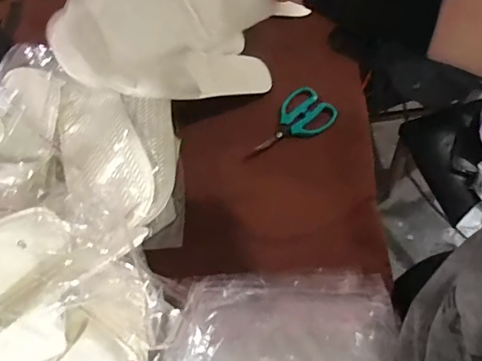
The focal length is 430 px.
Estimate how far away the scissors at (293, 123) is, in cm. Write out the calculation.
Opposite edges: (307, 86), (249, 158)
Physical span parallel to the image plane ≈ 15.2 cm
Apparent span = √((307 - 249)² + (158 - 86)²) = 92 px
Distance = focal length · physical span / apparent span = 430 · 15.2 / 92 = 71.0 cm
